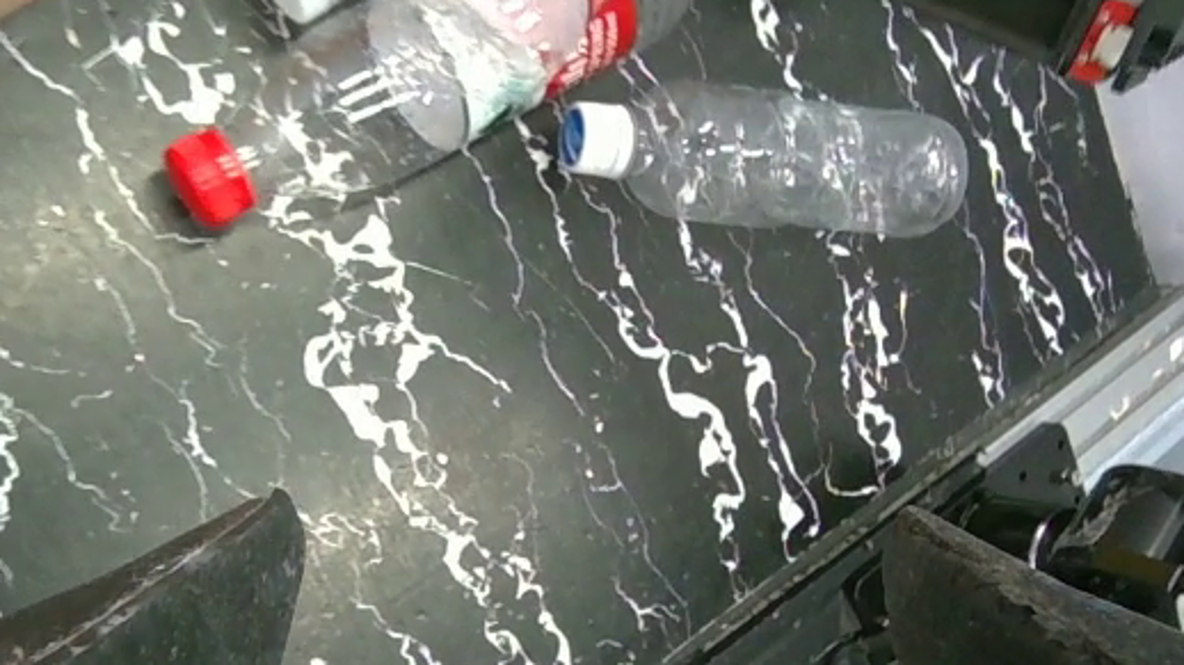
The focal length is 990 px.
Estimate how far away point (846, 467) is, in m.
0.55
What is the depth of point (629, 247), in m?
0.47
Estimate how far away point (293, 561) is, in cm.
15.0
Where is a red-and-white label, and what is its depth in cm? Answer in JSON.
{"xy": [620, 35], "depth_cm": 40.8}
